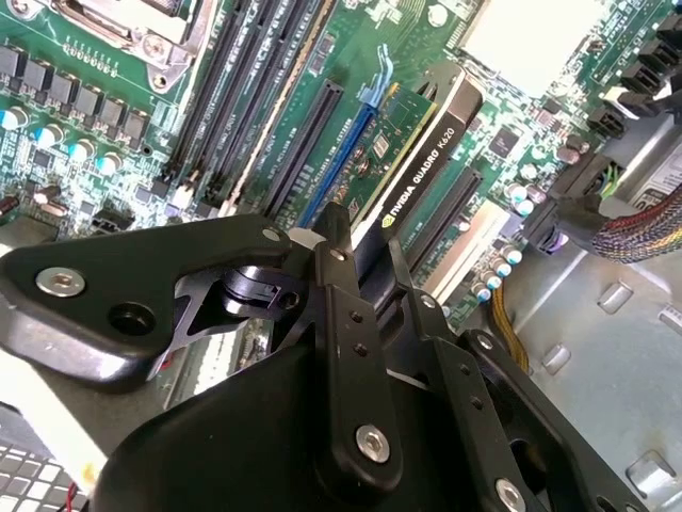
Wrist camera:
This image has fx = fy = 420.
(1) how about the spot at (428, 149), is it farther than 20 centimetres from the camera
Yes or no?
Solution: no
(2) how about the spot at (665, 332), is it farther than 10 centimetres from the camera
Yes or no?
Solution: yes
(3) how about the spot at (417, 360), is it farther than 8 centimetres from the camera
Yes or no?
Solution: yes
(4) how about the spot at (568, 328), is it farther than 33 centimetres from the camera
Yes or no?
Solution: no
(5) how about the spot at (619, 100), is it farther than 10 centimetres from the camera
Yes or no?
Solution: yes
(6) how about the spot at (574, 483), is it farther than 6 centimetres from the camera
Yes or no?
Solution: yes
